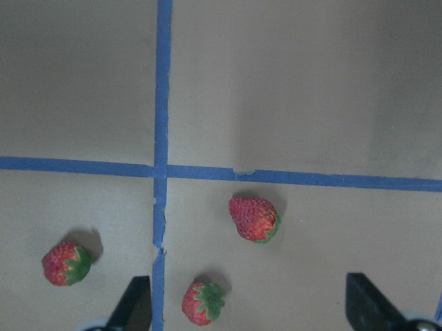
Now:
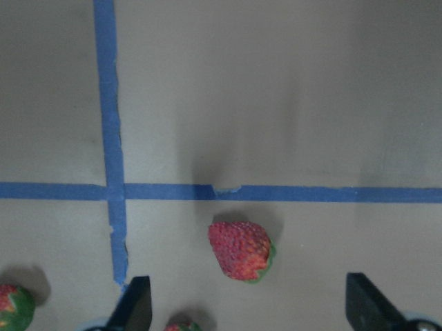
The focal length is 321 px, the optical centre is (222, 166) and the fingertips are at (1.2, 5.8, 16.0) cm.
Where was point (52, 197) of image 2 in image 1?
[112, 173]
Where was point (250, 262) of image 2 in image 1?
[261, 224]
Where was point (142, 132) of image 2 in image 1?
[184, 126]
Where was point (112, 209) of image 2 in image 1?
[156, 185]
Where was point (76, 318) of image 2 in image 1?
[119, 276]
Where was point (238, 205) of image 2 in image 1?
[252, 185]
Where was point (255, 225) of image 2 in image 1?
[264, 199]
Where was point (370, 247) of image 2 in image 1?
[356, 224]
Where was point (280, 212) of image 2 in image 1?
[284, 192]
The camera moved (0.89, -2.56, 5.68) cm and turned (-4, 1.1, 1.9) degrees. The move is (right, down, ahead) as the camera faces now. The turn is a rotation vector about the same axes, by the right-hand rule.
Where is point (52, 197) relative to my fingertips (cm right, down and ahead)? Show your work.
In image 1: (112, 173)
Lens distortion: small
Corrected for the turn = (112, 173) rotated by (4, -1.1, -1.9) degrees = (105, 154)
Parallax in x = 105 - 52 = 53 px
Pixels from centre = 105 - 222 = -117 px
Depth = (focal length * move right - pixels from centre * move ahead) / parallax = (321 * 0.89 - (-117) * 5.68) / 53 = (285.69 - (-664.56)) / 53 = 950.25 / 53 = 17.9 cm
Right of the camera = (x - centre x) * depth / focal length = (52 - 222) * 17.9 / 321 = -9.5 cm
Down from the camera = (y - centre y) * depth / focal length = (197 - 166) * 17.9 / 321 = 1.7 cm
From the fingertips = (right, down, depth) - fingertips = (-9.5, 1.7, 17.9) - (1.2, 5.8, 16.0) = (-10.7, -4.1, 1.9) cm
Is that point where the fingertips would close? no
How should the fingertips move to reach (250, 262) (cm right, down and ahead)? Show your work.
In image 1: (261, 224)
Lens distortion: small
Corrected for the turn = (261, 224) rotated by (4, -1.1, -1.9) degrees = (256, 200)
Parallax in y = 200 - 262 = -62 px
Pixels from centre = 200 - 166 = 34 px
Depth = (focal length * move down - pixels from centre * move ahead) / parallax = (321 * (-2.56) - 34 * 5.68) / (-62) = (-821.76 - 193.12) / (-62) = -1014.88 / (-62) = 16.4 cm
Right of the camera = (x - centre x) * depth / focal length = (250 - 222) * 16.4 / 321 = 1.4 cm
Down from the camera = (y - centre y) * depth / focal length = (262 - 166) * 16.4 / 321 = 4.9 cm
From the fingertips = (right, down, depth) - fingertips = (1.4, 4.9, 16.4) - (1.2, 5.8, 16.0) = (0.2, -0.9, 0.4) cm
Is that point where the fingertips would close? maybe
